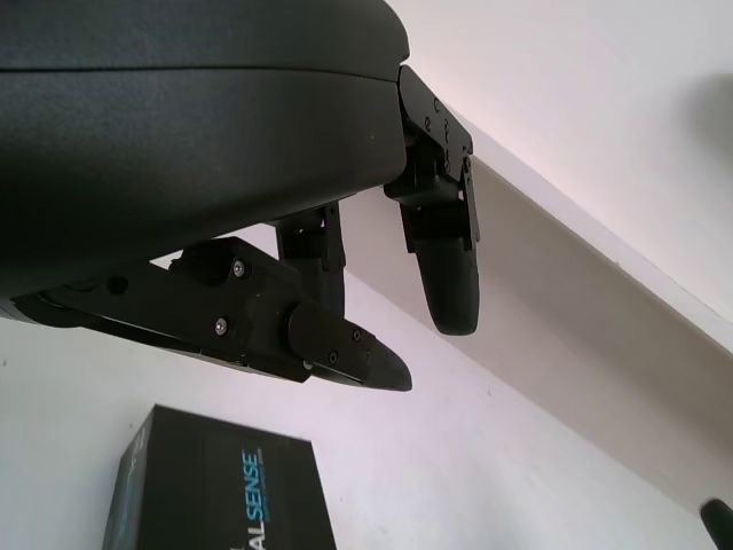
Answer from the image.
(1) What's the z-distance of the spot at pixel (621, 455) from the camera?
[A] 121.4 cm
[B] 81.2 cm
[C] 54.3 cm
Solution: C
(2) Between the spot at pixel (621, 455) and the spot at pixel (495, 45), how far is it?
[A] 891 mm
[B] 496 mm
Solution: B
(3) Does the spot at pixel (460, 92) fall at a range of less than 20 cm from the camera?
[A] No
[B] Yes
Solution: A
